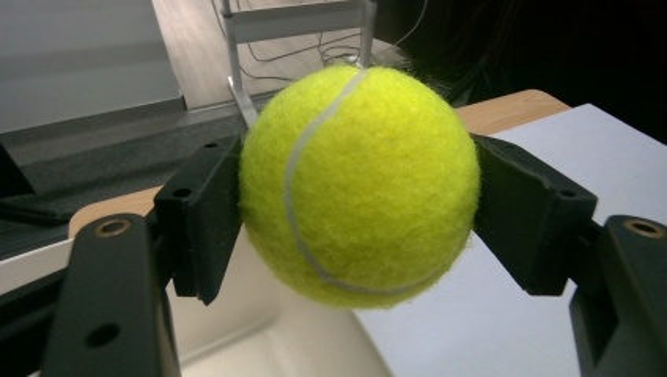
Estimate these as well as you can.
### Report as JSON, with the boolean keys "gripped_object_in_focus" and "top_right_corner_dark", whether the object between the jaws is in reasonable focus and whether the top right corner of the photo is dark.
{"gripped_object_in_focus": true, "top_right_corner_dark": true}

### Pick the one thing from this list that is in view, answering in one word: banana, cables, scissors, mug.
Cables

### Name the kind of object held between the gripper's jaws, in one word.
Ball

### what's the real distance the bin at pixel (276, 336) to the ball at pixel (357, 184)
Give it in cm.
24.0

